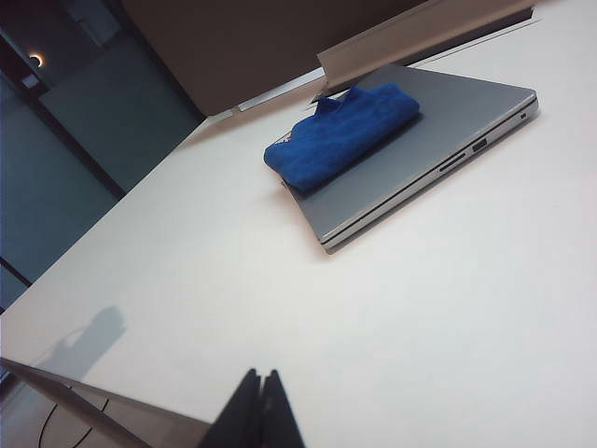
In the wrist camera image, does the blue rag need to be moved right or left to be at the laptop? right
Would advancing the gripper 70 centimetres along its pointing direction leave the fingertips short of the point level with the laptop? no
